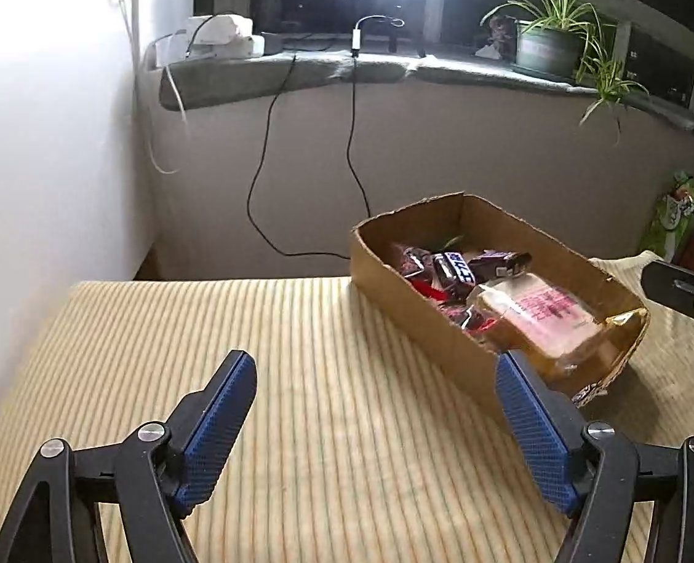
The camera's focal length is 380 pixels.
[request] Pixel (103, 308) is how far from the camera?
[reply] about 33.8 cm
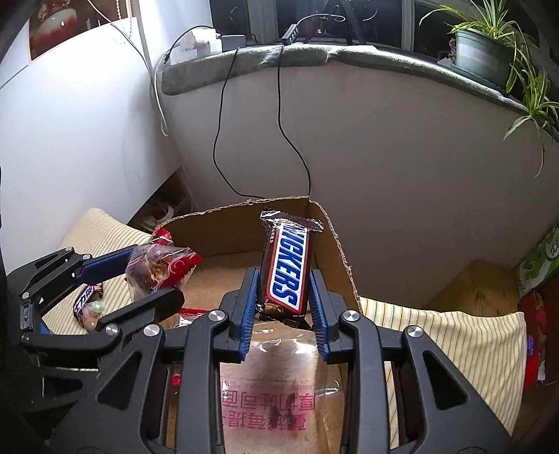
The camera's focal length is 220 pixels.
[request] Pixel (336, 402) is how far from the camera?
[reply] about 12.5 cm
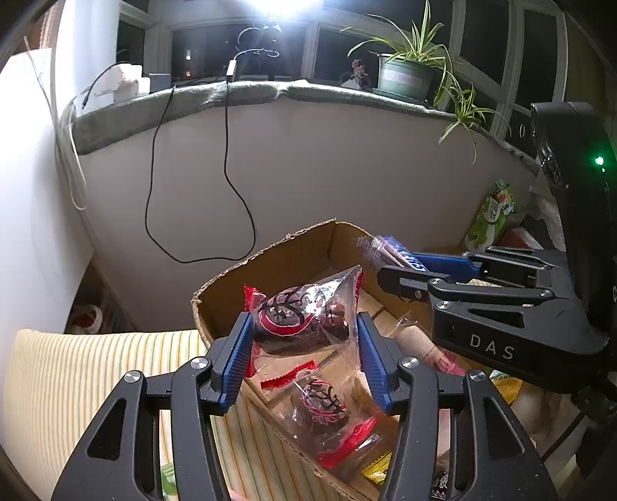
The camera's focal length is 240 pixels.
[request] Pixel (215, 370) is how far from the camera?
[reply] about 7.1 cm
